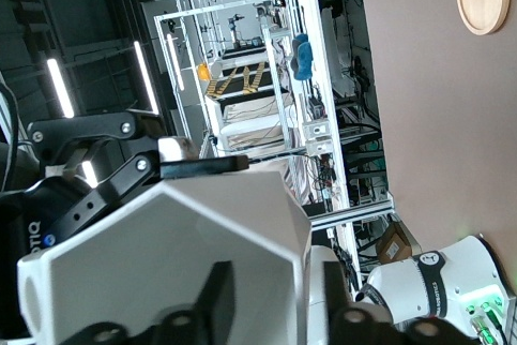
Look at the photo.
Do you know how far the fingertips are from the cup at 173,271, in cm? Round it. 4 cm
